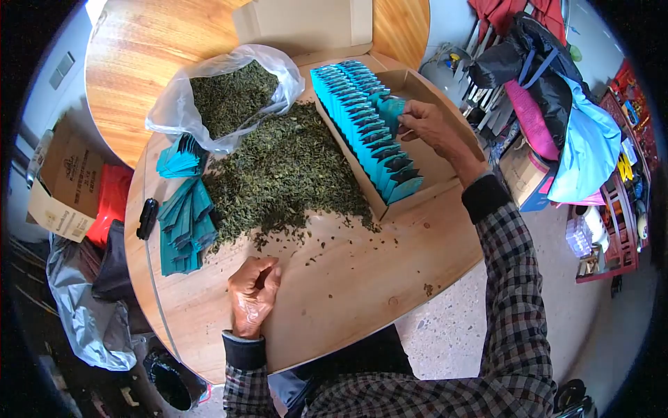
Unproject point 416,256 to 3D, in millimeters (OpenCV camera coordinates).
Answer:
(155, 75, 394)

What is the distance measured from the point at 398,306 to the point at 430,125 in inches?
13.11

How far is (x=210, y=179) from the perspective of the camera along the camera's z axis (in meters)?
0.436

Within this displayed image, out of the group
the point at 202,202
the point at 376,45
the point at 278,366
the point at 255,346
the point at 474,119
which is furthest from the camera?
the point at 474,119

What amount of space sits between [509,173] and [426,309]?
0.876 m

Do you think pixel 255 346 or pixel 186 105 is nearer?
pixel 255 346

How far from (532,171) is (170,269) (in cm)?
131.8

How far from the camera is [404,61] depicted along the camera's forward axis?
74.9cm

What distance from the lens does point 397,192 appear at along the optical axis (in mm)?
312

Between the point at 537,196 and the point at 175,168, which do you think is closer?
the point at 175,168

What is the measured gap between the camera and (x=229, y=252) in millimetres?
395

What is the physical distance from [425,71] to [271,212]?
1220 millimetres

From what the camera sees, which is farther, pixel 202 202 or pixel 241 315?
pixel 202 202

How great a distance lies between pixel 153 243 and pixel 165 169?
19.4cm

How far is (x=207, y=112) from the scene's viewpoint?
43.9 cm

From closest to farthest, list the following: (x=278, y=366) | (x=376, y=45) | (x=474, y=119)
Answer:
1. (x=278, y=366)
2. (x=376, y=45)
3. (x=474, y=119)

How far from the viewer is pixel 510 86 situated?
0.544m

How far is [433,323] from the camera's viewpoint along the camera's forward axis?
1018 millimetres

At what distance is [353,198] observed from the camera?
1.339 ft

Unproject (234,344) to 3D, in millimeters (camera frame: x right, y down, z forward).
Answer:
(-171, 214, 283)

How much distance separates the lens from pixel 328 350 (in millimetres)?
341

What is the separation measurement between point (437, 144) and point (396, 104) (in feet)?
0.348

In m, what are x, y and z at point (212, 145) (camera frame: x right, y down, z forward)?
(-0.257, -0.148, 0.370)
